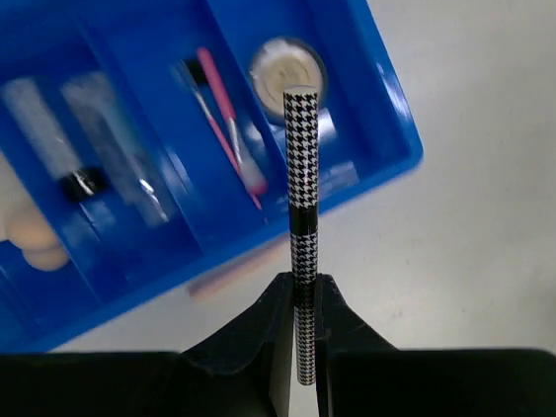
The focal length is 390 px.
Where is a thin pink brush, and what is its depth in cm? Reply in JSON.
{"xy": [253, 179], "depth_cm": 32.9}
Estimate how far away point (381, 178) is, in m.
0.283
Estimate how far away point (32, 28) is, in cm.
24.5
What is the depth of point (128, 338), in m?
0.341
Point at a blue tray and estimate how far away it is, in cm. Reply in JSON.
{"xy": [60, 38], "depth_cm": 26.7}
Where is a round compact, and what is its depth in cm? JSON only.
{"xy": [283, 64], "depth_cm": 29.9}
